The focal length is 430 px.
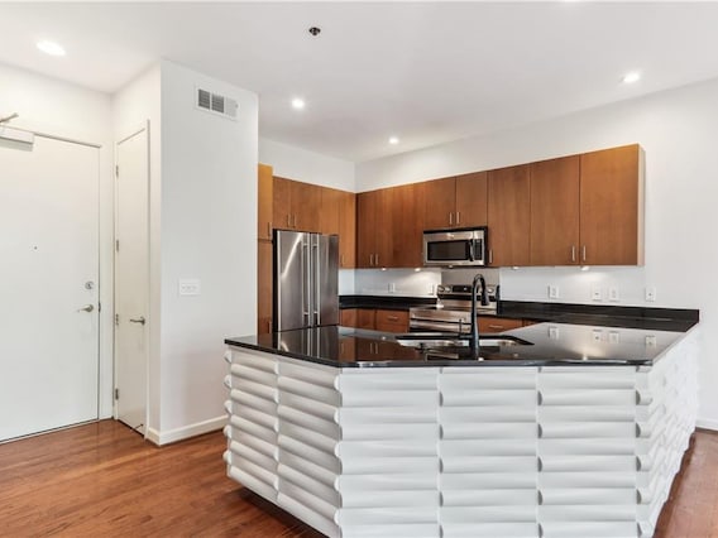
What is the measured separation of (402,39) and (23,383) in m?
3.62

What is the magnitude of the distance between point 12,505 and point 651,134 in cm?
504

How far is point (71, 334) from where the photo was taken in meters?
3.44

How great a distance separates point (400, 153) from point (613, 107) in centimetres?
237

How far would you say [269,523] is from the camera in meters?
2.08

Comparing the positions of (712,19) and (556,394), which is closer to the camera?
(556,394)

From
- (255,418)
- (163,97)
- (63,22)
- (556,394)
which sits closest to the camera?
(556,394)

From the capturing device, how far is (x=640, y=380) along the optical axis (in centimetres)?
169

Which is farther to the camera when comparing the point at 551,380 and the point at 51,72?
the point at 51,72

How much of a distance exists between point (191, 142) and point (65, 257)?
4.53ft

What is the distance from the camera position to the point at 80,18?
2.55 meters

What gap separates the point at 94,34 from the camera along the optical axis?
2716 millimetres

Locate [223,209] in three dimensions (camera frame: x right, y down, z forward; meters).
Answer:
(-1.07, -0.47, 3.39)

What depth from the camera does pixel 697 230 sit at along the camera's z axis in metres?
3.37

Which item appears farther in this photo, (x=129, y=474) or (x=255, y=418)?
(x=129, y=474)

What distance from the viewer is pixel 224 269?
3410 millimetres

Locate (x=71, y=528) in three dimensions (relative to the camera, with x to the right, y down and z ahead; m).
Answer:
(-1.36, 1.23, 2.05)

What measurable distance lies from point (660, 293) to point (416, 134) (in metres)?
2.73

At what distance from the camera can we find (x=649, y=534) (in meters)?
1.72

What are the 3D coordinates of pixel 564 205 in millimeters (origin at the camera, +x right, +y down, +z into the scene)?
(1832, -569, 3827)

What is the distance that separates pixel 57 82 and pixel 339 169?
10.3 feet

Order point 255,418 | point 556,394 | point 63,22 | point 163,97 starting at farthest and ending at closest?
point 163,97
point 63,22
point 255,418
point 556,394

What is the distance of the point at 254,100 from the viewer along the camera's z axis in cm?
360
